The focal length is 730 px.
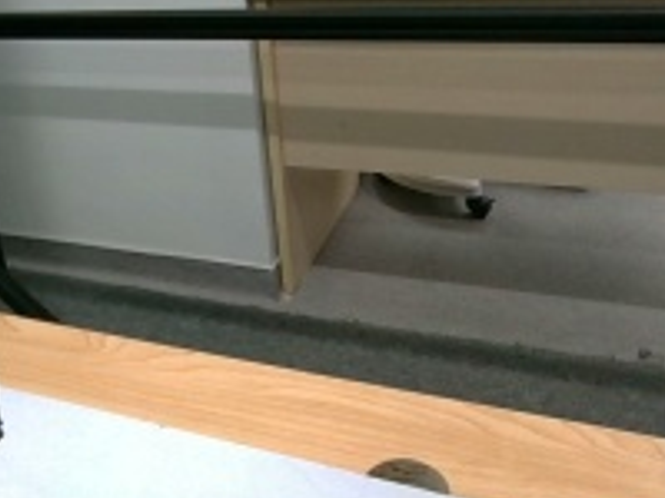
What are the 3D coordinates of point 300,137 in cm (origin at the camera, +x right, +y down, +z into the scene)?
(-6.9, -23.3, 151.6)

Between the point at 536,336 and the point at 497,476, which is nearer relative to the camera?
the point at 497,476

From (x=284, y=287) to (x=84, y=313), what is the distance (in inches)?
19.22

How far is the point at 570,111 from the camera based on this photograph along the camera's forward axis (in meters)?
1.322

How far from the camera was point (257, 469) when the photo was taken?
0.406 metres

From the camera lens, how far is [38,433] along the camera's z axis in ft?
1.427

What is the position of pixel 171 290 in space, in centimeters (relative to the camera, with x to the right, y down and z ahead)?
(-40.2, 10.3, 176.4)

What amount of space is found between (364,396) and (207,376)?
11.2cm

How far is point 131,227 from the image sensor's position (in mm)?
1730

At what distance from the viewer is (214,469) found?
0.407m

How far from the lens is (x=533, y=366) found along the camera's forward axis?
57.62 inches

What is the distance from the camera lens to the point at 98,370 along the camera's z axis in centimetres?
51.9

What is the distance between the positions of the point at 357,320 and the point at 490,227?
0.541 m

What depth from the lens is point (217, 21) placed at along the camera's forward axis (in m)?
1.061

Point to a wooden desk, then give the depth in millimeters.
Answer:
[560, 84], 1301 millimeters

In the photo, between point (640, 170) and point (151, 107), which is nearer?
point (640, 170)

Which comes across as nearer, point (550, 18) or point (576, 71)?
point (550, 18)

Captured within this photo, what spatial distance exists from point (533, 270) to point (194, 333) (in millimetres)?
816
